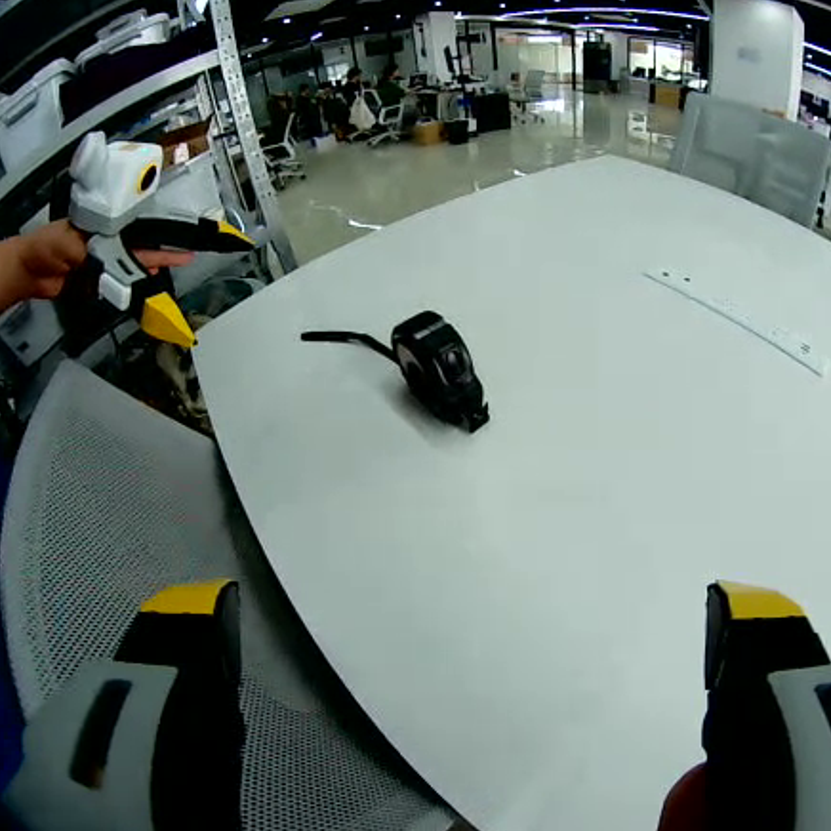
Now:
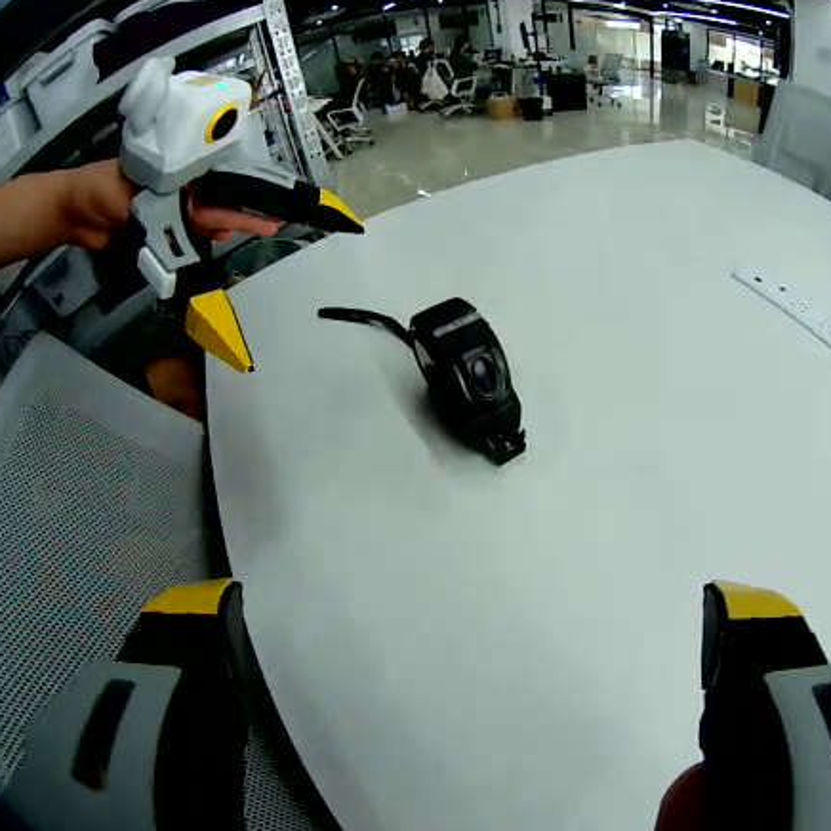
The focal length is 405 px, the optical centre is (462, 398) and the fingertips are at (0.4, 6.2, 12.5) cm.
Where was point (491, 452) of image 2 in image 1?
[464, 423]
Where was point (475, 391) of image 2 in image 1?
[449, 377]
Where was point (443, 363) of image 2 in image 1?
[424, 358]
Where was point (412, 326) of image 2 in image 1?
[394, 335]
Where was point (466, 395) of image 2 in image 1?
[443, 380]
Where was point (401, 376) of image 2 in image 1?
[382, 378]
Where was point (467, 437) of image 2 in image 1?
[445, 414]
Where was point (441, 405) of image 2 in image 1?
[420, 393]
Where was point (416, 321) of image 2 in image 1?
[398, 330]
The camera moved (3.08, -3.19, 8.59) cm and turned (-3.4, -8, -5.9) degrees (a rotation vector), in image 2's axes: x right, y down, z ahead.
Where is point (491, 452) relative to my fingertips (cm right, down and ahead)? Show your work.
In image 1: (464, 423)
Lens distortion: small
Without the rotation = (464, 423) rotated by (3.4, 8, 5.9) degrees = (519, 402)
Parallax in y = 402 − 452 = -50 px
Pixels from centre = 402 − 398 = 4 px
Depth = (focal length × move down − pixels from centre × move ahead) ÷ parallax = (405 × (-3.19) − 4 × 8.59) ÷ (-50) = (-1291.95 − 34.36) ÷ (-50) = -1326.31 ÷ (-50) = 26.5 cm
Right of the camera = (x − centre x) × depth ÷ focal length = (491 − 462) × 26.5 ÷ 405 = 1.9 cm
Down from the camera = (y − centre y) × depth ÷ focal length = (452 − 398) × 26.5 ÷ 405 = 3.5 cm
From the fingertips = (right, down, depth) − fingertips = (1.9, 3.5, 26.5) − (0.4, 6.2, 12.5) = (1.5, -2.7, 14.0) cm
Between the fingers? no
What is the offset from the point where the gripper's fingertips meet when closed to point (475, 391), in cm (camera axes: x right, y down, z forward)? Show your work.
In image 1: (449, 377)
Lens distortion: small
Without the rotation = (449, 377) rotated by (3.4, 8, 5.9) degrees = (509, 354)
Parallax in y = 354 − 391 = -37 px
Pixels from centre = 354 − 398 = -44 px
Depth = (focal length × move down − pixels from centre × move ahead) ÷ parallax = (405 × (-3.19) − (-44) × 8.59) ÷ (-37) = (-1291.95 − (-377.96)) ÷ (-37) = -913.99 ÷ (-37) = 24.7 cm
Right of the camera = (x − centre x) × depth ÷ focal length = (475 − 462) × 24.7 ÷ 405 = 0.8 cm
Down from the camera = (y − centre y) × depth ÷ focal length = (391 − 398) × 24.7 ÷ 405 = -0.4 cm
From the fingertips = (right, down, depth) − fingertips = (0.8, -0.4, 24.7) − (0.4, 6.2, 12.5) = (0.4, -6.6, 12.2) cm
Between the fingers? no
